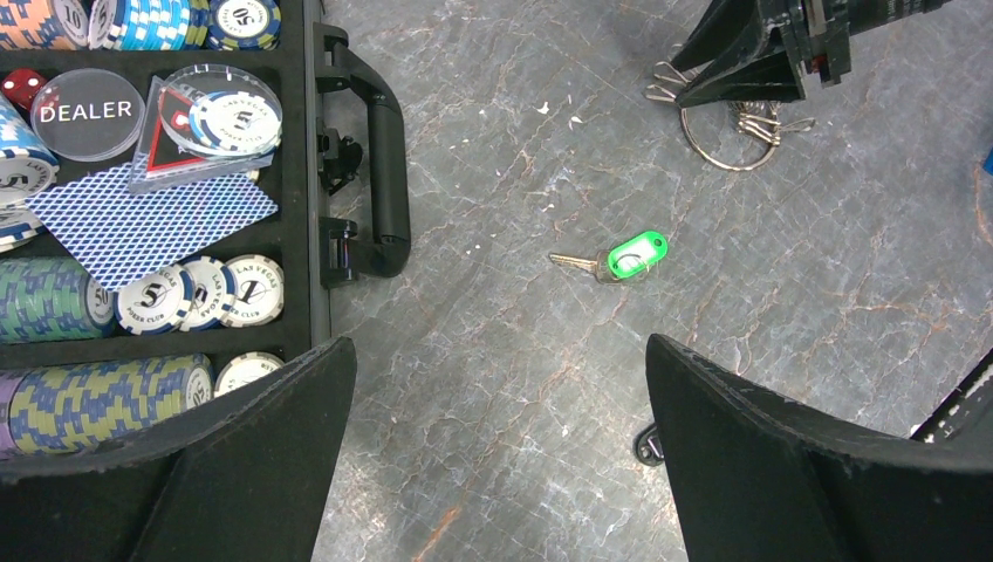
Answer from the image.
the white label @ (242, 24) observed depth (m):
0.283
lateral correction for the white label @ (242, 24):
left
